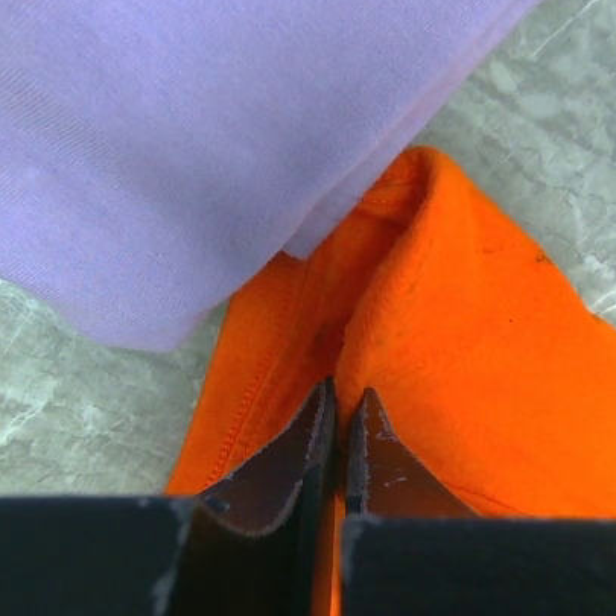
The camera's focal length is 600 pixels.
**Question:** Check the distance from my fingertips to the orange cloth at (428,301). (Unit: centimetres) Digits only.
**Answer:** 3.7

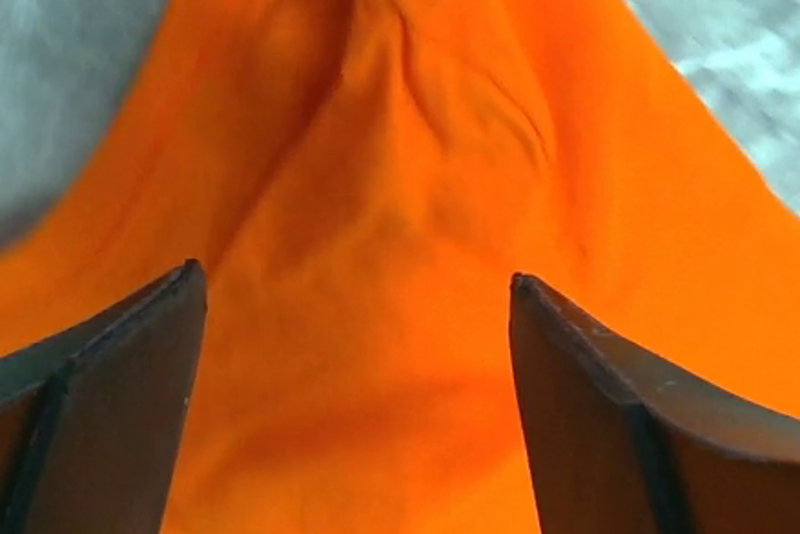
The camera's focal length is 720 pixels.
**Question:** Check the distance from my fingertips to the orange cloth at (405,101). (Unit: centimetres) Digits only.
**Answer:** 6.2

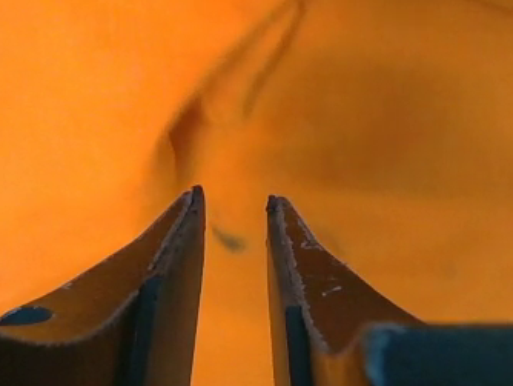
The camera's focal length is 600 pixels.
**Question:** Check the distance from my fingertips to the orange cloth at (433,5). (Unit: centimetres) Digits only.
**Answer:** 8.2

